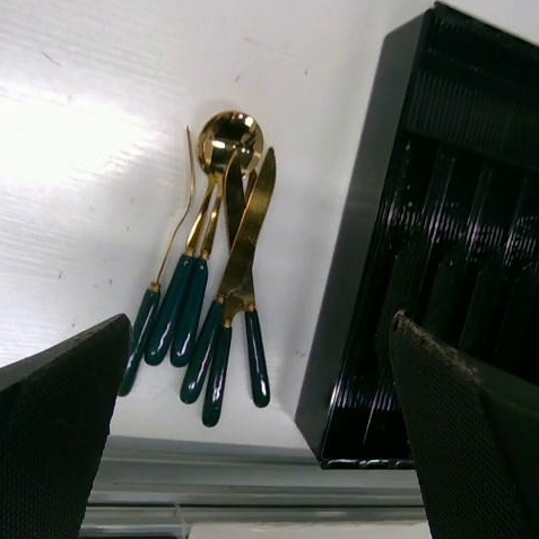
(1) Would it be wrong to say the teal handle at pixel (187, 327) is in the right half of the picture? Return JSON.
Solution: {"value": "yes"}
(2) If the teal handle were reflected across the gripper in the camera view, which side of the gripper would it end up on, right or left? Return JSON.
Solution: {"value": "right"}
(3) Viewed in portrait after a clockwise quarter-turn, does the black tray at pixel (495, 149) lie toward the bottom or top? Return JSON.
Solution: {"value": "bottom"}
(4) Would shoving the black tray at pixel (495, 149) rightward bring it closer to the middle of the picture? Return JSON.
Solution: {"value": "no"}
